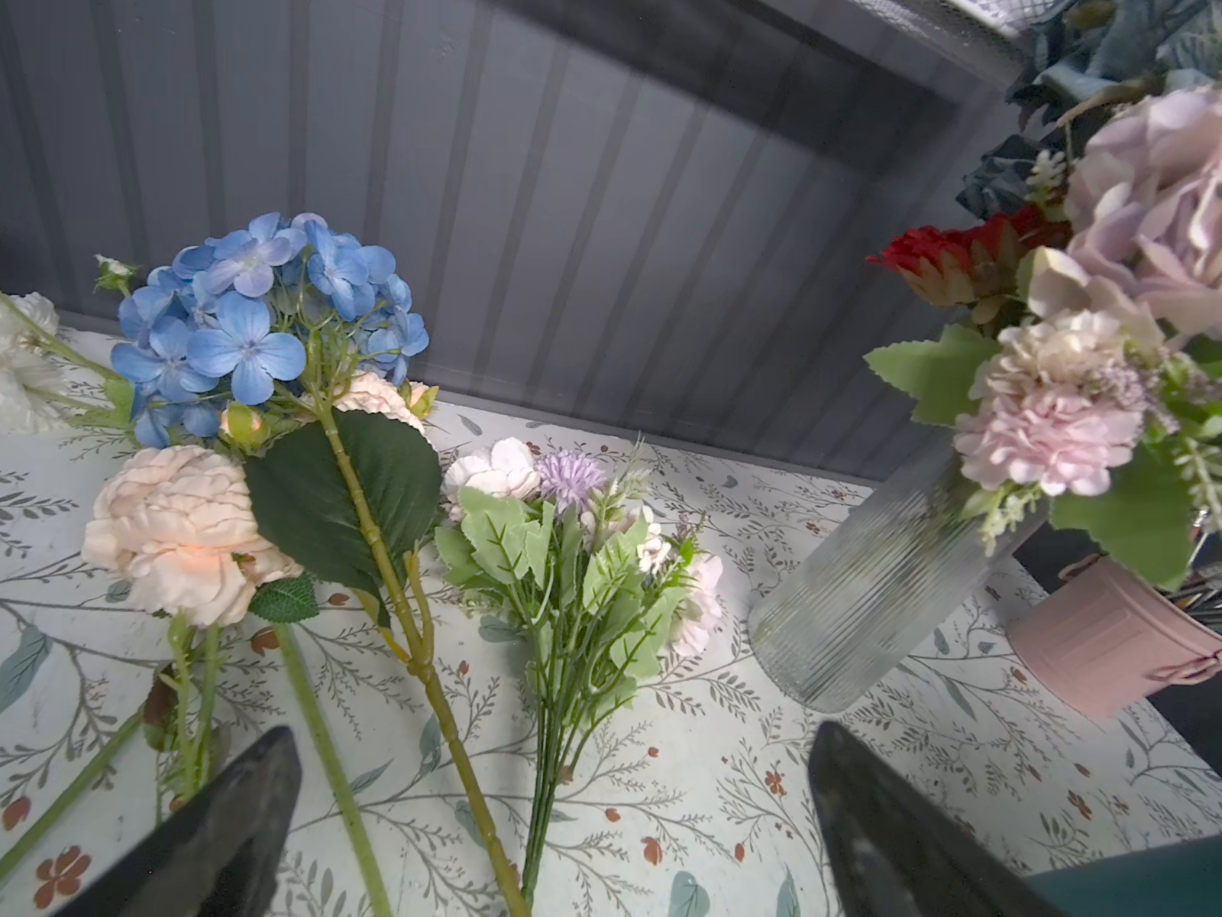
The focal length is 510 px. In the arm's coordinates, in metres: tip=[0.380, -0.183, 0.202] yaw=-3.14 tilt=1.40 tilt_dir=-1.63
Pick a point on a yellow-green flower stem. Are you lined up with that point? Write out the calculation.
Yellow-green flower stem: at (339, 785)
Going straight down, the gripper lands: below the image
Gap right in the image ≈ -0.042 m
Gap up in the image ≈ 0.058 m
Image right, in the arm's axes = (cos(yaw), sin(yaw)) = (cos(-3.14), sin(-3.14)) = (-1.000, -0.002)
Image up, in the arm's axes = (-sin(yaw), cos(yaw)) = (0.002, -1.000)
Move = gap right × image right + gap up × image up = -0.042 × (-1.000, -0.002) + 0.058 × (0.002, -1.000) = (0.042, -0.058) m
Target = tip + move = (0.380, -0.183) + (0.042, -0.058) = (0.422, -0.241) m
Length of the move = √(0.042² + (-0.058)²) = 0.072 m
Lined up (within 0.02 m)? 0.072 ≥ 0.02, so no
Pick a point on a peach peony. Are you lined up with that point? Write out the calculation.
Peach peony: at (171, 529)
Going straight down, the gripper lands: below the image
Gap right in the image ≈ -0.133 m
Gap up in the image ≈ 0.109 m
Image right, in the arm's axes = (cos(yaw), sin(yaw)) = (cos(-3.14), sin(-3.14)) = (-1.000, -0.002)
Image up, in the arm's axes = (-sin(yaw), cos(yaw)) = (0.002, -1.000)
Move = gap right × image right + gap up × image up = -0.133 × (-1.000, -0.002) + 0.109 × (0.002, -1.000) = (0.133, -0.109) m
Target = tip + move = (0.380, -0.183) + (0.133, -0.109) = (0.513, -0.292) m
Length of the move = √(0.133² + (-0.109)²) = 0.172 m
Lined up (within 0.02 m)? 0.172 ≥ 0.02, so no
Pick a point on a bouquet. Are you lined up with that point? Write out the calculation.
Bouquet: at (553, 542)
Going straight down, the gripper lands: below the image
Gap right in the image ≈ 0.040 m
Gap up in the image ≈ 0.167 m
Image right, in the arm's axes = (cos(yaw), sin(yaw)) = (cos(-3.14), sin(-3.14)) = (-1.000, -0.002)
Image up, in the arm's axes = (-sin(yaw), cos(yaw)) = (0.002, -1.000)
Move = gap right × image right + gap up × image up = 0.040 × (-1.000, -0.002) + 0.167 × (0.002, -1.000) = (-0.040, -0.167) m
Target = tip + move = (0.380, -0.183) + (-0.040, -0.167) = (0.340, -0.350) m
Length of the move = √((-0.040)² + (-0.167)²) = 0.172 m
Lined up (within 0.02 m)? 0.172 ≥ 0.02, so no
